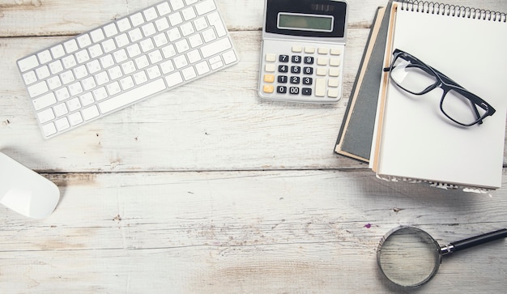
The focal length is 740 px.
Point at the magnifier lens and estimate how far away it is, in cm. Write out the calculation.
Location: (408, 256)
Edge pixels: (378, 249), (439, 263)
Size in pixels = sqrt((439 - 378)**2 + (263 - 249)**2) = 63 px
Real size ~ 8.2 cm
Distance from the camera = focal length * real size / size in pixels = 740 * 8.2 / 63 = 96.3 cm
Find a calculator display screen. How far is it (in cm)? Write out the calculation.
Location: (305, 22)
Edge pixels: (278, 20), (332, 23)
Size in pixels = sqrt((332 - 278)**2 + (23 - 20)**2) = 54 px
Real size ~ 7.1 cm
Distance from the camera = focal length * real size / size in pixels = 740 * 7.1 / 54 = 97.3 cm
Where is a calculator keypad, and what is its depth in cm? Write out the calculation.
Location: (302, 73)
Edge pixels: (261, 73), (342, 72)
Size in pixels = sqrt((342 - 261)**2 + (73 - 72)**2) = 81 px
Real size ~ 10.6 cm
Distance from the camera = focal length * real size / size in pixels = 740 * 10.6 / 81 = 96.8 cm
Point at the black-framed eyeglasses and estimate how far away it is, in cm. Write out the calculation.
Location: (434, 79)
Edge pixels: (392, 61), (484, 117)
Size in pixels = sqrt((484 - 392)**2 + (117 - 61)**2) = 108 px
Real size ~ 13.9 cm
Distance from the camera = focal length * real size / size in pixels = 740 * 13.9 / 108 = 95.2 cm
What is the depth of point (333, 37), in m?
0.975
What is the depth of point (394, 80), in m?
0.957
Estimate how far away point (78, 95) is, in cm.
97.2
